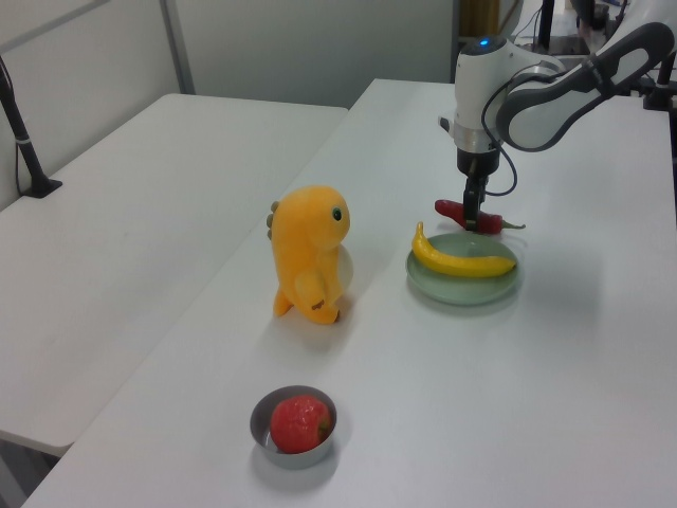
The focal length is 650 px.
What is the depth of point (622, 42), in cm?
86.9
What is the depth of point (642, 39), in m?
0.858
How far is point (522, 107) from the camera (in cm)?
94.4
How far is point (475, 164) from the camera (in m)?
1.127
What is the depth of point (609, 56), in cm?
87.8
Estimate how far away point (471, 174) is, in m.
1.144
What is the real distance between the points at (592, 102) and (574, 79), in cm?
4.3
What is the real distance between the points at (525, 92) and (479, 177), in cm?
21.9
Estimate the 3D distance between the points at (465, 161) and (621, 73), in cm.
31.0
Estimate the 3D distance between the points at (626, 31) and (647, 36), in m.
0.029
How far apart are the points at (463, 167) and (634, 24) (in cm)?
36.4
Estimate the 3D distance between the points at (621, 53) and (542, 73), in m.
0.134
